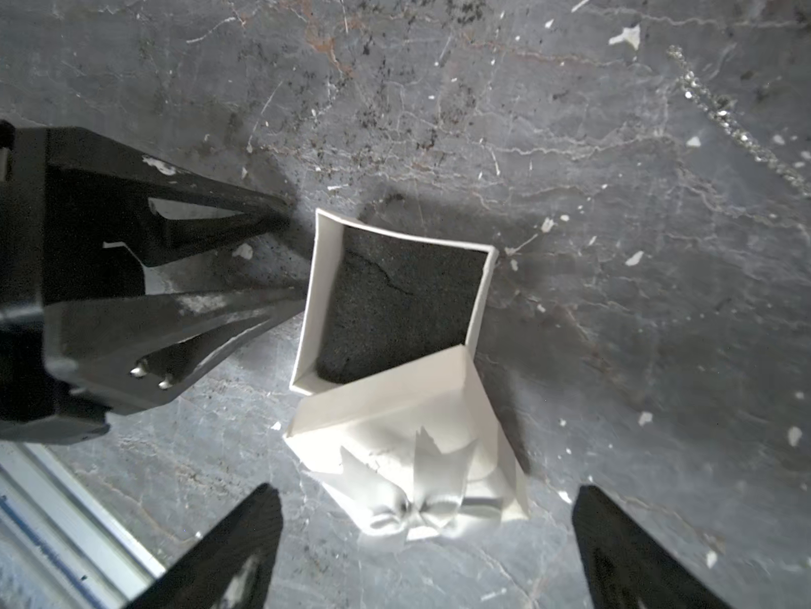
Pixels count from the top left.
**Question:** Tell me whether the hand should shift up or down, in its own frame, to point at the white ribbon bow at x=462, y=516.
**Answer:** down

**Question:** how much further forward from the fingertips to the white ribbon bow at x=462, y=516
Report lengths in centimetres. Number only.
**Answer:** 1.8

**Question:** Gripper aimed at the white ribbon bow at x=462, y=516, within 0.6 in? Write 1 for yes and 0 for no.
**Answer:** 0

